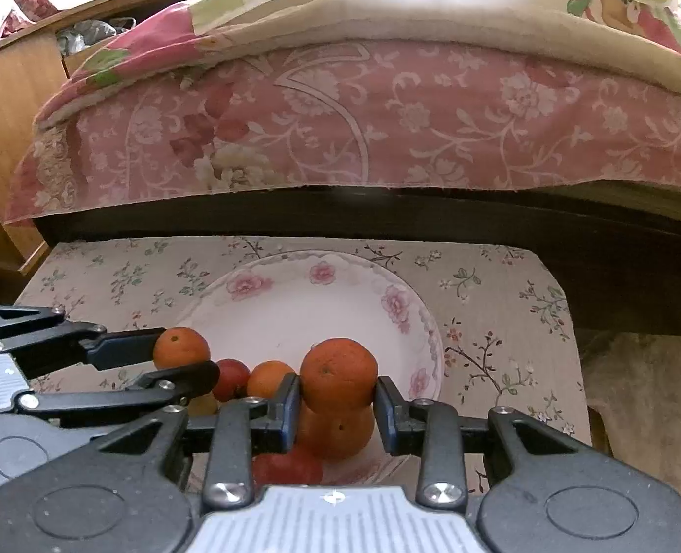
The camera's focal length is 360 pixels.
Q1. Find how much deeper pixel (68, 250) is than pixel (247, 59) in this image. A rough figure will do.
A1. roughly 12 centimetres

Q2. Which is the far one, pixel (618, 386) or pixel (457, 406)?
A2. pixel (618, 386)

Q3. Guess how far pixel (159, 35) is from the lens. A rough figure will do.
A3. roughly 25 centimetres

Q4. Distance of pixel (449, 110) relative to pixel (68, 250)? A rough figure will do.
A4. roughly 46 centimetres

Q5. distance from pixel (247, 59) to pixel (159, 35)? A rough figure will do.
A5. roughly 9 centimetres

